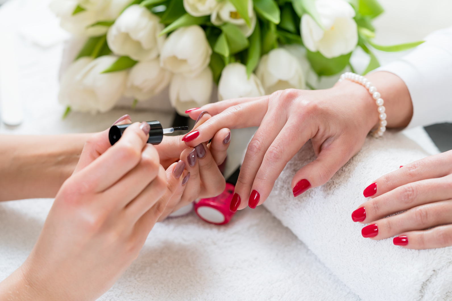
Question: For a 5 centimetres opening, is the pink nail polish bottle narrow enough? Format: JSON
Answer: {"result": true}

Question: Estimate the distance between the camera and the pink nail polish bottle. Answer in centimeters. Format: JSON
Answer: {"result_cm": 42.3}

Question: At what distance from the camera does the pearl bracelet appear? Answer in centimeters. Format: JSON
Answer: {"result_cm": 40.6}

